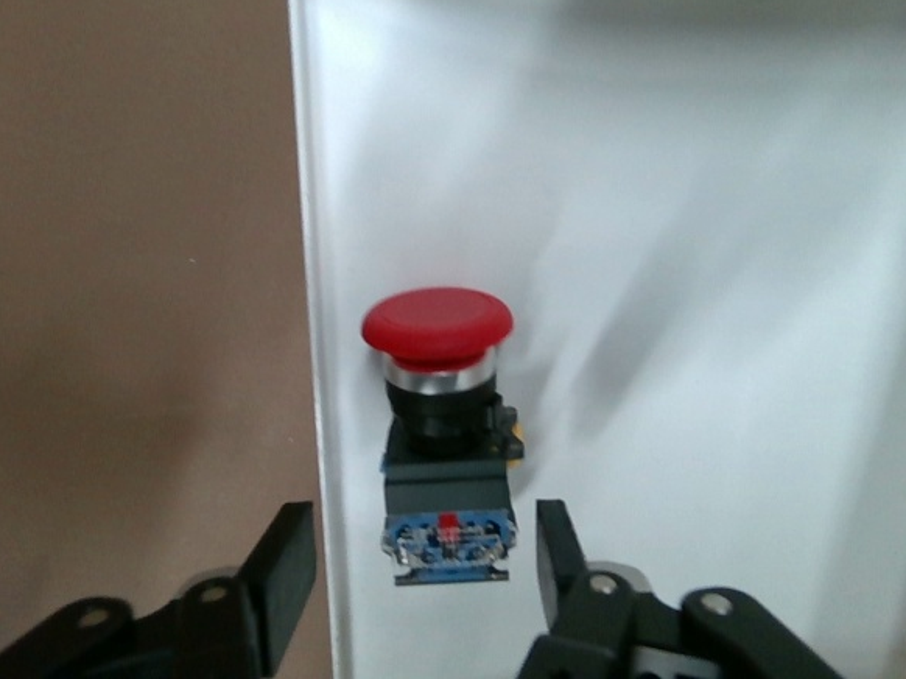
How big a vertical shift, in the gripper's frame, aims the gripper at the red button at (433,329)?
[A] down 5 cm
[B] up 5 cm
B
